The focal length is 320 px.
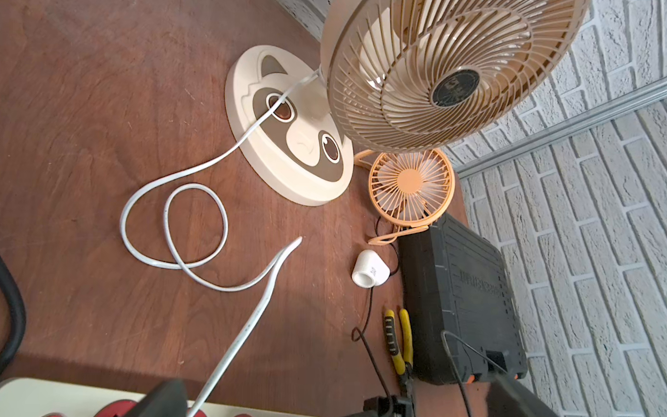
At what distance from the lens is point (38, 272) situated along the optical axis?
21.3cm

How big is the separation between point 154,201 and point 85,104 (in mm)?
86

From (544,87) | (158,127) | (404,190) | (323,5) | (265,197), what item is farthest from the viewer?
(544,87)

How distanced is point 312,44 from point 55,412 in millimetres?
515

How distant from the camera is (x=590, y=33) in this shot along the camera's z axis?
1.959ft

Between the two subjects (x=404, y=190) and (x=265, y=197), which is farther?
(x=404, y=190)

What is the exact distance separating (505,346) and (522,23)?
0.559m

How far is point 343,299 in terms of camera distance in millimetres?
425

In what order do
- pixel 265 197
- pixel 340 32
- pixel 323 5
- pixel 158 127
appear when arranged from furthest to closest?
1. pixel 323 5
2. pixel 265 197
3. pixel 158 127
4. pixel 340 32

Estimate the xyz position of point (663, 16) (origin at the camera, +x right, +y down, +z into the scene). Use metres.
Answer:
(0.596, -0.324, 0.566)

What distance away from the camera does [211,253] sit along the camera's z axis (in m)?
0.304

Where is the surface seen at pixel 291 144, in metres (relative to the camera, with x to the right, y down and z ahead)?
(-0.051, -0.073, 0.391)

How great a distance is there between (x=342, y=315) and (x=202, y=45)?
1.133 feet

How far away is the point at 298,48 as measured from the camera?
50.0 cm

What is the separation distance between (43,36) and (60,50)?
13 millimetres

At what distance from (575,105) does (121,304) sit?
0.940m

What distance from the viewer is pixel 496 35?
267 mm

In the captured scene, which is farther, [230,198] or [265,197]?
[265,197]

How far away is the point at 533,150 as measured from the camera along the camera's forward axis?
85.4 centimetres

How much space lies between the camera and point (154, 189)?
281mm

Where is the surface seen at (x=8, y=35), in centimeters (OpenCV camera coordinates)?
(-23.4, -11.7, 23.5)

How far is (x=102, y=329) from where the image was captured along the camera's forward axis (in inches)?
8.99

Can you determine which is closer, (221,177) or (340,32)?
(340,32)
